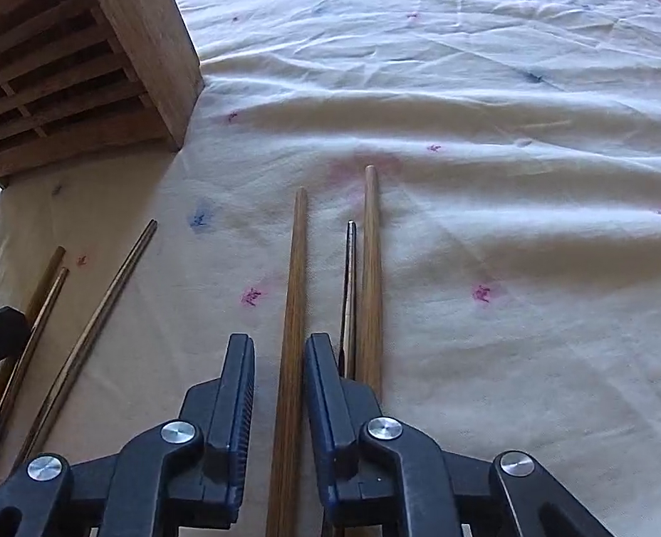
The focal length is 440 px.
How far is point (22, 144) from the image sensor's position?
18.9 cm

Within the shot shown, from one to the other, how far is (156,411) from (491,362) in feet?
0.340

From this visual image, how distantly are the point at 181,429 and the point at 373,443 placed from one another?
36mm

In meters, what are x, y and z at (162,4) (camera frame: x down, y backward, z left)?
(-0.129, -0.175, 0.079)

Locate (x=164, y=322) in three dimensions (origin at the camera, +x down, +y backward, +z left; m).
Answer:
(0.020, -0.146, 0.057)

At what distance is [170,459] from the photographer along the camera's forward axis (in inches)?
2.68

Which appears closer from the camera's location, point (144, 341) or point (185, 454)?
point (185, 454)

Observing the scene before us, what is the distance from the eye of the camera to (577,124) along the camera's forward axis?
0.515 feet

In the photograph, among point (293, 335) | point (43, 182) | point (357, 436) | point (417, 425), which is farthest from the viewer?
point (43, 182)

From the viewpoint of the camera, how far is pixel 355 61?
0.672 feet

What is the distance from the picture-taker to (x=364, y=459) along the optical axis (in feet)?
0.254

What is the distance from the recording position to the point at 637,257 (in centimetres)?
12.3

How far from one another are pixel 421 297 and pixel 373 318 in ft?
0.054

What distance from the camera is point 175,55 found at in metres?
0.191

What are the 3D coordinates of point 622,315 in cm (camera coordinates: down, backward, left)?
(1.6, -11.6, -9.3)

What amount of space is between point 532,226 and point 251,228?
0.101 metres

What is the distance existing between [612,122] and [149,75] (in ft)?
0.670

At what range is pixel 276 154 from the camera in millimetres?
179

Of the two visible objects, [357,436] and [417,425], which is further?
[417,425]

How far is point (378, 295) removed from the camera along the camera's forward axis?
137 millimetres

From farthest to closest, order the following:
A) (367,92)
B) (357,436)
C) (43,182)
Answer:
1. (43,182)
2. (367,92)
3. (357,436)

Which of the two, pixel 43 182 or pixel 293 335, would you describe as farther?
pixel 43 182

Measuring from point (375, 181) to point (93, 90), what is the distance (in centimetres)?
13.1
